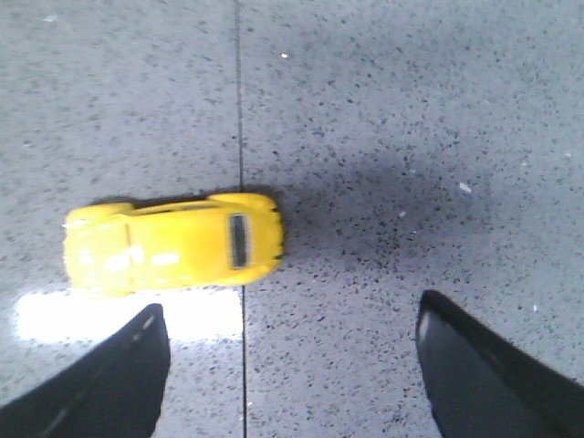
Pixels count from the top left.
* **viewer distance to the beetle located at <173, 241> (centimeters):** 20
